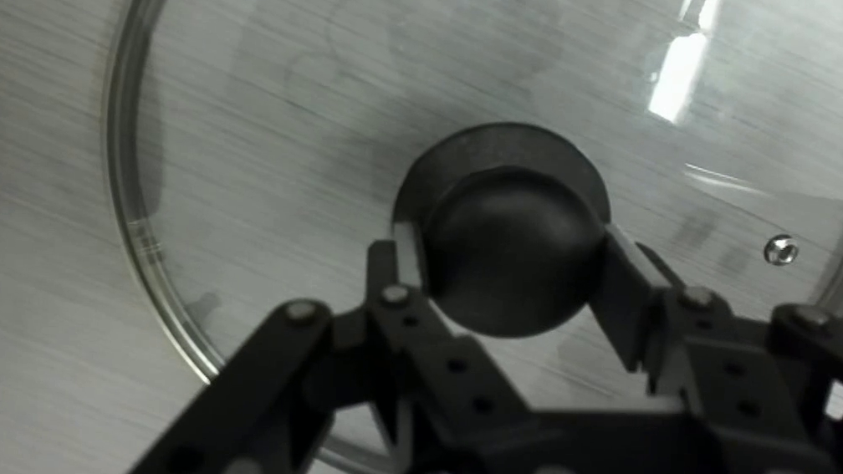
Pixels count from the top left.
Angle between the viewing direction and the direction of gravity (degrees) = 24
